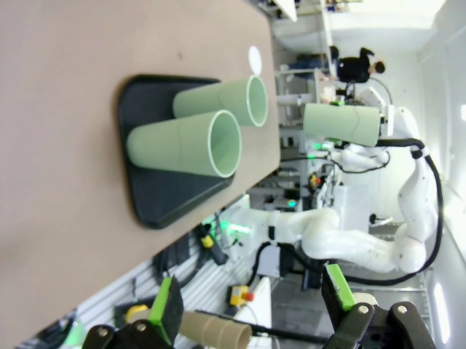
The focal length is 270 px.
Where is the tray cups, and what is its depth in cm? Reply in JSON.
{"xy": [186, 142], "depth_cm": 31.9}
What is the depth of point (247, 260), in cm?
117.7
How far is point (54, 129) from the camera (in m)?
0.276
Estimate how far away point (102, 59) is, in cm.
32.6
